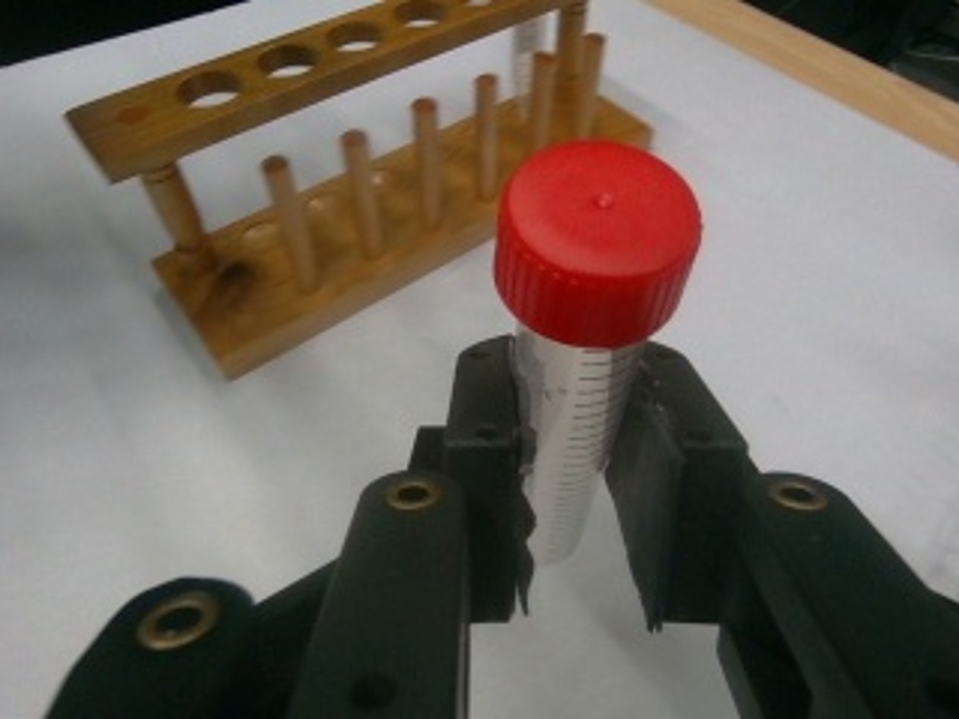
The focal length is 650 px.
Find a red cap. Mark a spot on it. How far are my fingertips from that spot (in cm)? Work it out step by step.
Where the fingertips would meet: at (554, 396), depth ≈ 11.2 cm
Red cap: at (597, 208), depth ≈ 5.4 cm
Ahead = object depth - fingertip depth = 5.4 - 11.2 = -5.8 cm
Right of the fingertips ≈ -0.1 cm
Down from the fingertips ≈ -1.9 cm
Total distance = √(ahead² + right² + down²) = √((-5.8)² + (-0.1)² + (-1.9)²) = 6.1 cm
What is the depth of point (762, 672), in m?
0.068
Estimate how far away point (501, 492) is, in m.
0.075
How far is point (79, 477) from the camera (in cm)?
22.7
